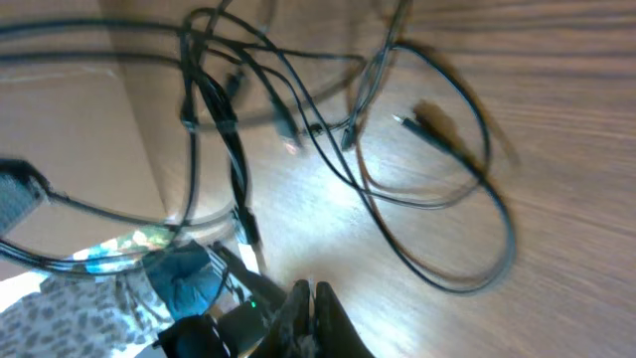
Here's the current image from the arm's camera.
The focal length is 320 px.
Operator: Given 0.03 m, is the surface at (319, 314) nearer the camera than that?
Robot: no
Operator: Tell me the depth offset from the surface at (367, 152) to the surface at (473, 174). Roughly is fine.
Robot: -0.06 m
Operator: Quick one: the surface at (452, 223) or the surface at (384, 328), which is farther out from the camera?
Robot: the surface at (384, 328)
